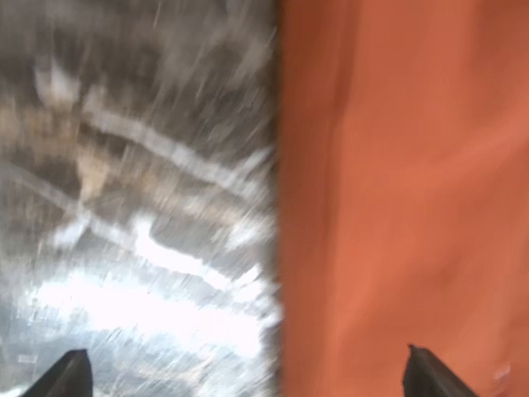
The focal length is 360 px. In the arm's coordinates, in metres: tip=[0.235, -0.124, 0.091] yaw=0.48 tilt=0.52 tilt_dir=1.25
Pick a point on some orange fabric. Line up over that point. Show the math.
Orange fabric: at (440, 200)
Spot straight below the gripper: (179, 259)
Offset right in the image: about 0.127 m
Offset up in the image: about 0.023 m
Image right, in the arm's axes = (cos(yaw), sin(yaw)) = (cos(0.48), sin(0.48)) = (0.887, 0.462)
Image up, in the arm's axes = (-sin(yaw), cos(yaw)) = (-0.462, 0.887)
Move = offset right * image right + offset up * image up = 0.127 * (0.887, 0.462) + 0.023 * (-0.462, 0.887) = (0.102, 0.079) m
Goal = tip + move = (0.235, -0.124) + (0.102, 0.079) = (0.337, -0.045) m
Distance to move = sqrt(0.102^2 + 0.079^2) = 0.129 m
Already lined up (within 0.02 m)? 0.129 >= 0.02, so no
